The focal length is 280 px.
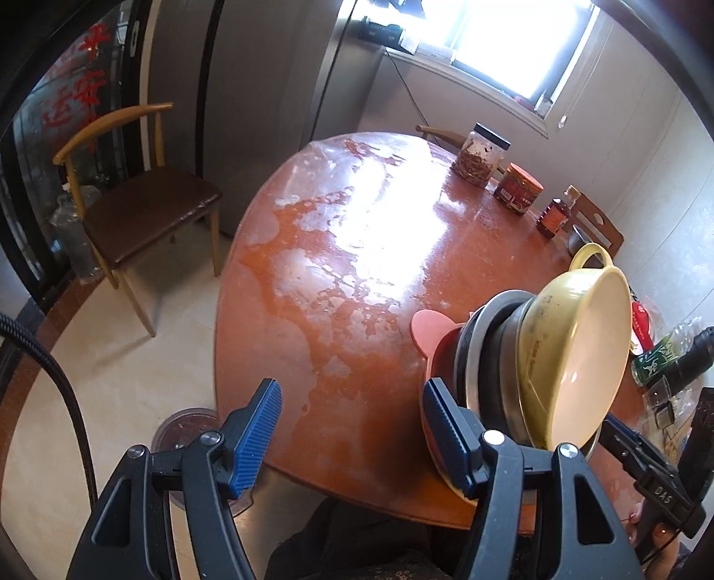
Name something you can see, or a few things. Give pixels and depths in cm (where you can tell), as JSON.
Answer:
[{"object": "bright window", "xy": [512, 40]}, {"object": "chair", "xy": [143, 205], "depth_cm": 62.8}]

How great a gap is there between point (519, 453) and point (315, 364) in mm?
147

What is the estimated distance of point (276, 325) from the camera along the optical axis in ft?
0.642

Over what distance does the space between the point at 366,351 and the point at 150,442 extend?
35.21 inches

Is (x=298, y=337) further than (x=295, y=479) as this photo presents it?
Yes

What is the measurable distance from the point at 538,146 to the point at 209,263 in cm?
174.5

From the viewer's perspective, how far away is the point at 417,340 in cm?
16.0

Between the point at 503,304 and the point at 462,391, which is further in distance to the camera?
the point at 503,304

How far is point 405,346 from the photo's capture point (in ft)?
0.725

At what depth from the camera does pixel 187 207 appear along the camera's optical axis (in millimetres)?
681

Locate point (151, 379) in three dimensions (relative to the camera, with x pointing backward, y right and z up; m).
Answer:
(-0.750, -0.719, -0.242)

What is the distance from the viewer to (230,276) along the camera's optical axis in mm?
207

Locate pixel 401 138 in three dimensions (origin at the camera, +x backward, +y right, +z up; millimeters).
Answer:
(-591, 120, 440)

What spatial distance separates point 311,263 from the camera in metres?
0.242

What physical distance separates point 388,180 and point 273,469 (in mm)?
411

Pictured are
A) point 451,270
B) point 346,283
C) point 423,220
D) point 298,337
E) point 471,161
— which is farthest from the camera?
point 471,161

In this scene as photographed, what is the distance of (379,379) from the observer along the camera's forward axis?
196mm

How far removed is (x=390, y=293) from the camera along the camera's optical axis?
250 mm
